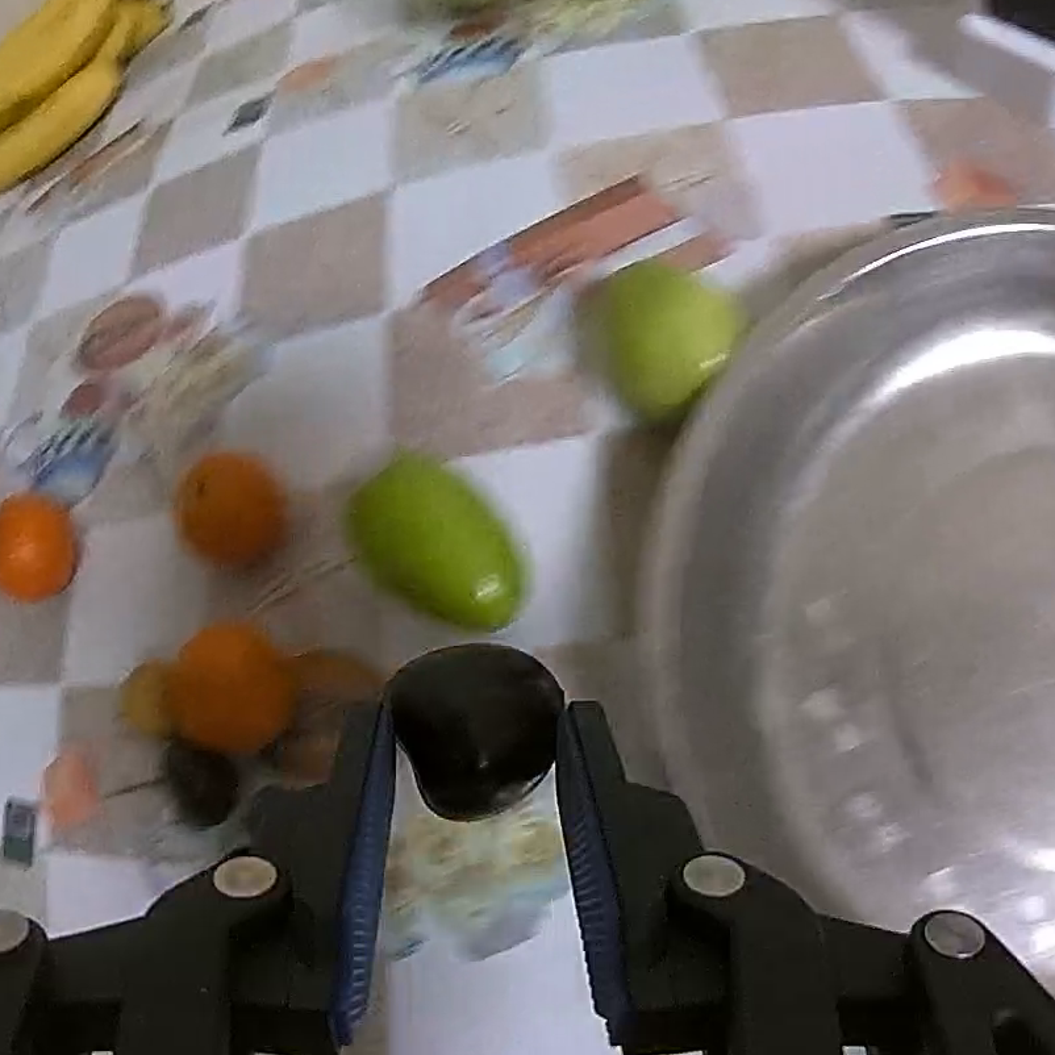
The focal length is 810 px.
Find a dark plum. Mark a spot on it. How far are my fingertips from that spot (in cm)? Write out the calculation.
Where the fingertips would meet: pixel (473, 742), depth ≈ 12.9 cm
Dark plum: pixel (474, 728), depth ≈ 12.1 cm
Forward = object depth − fingertip depth = 12.1 − 12.9 = -0.8 cm
Right of the fingertips ≈ 0.0 cm
Down from the fingertips ≈ -0.5 cm
Total distance = √(forward² + right² + down²) = √((-0.8)² + 0.0² + (-0.5)²) = 0.9 cm
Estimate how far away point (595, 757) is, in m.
0.10
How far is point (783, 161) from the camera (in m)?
0.24
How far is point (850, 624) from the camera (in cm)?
18.6
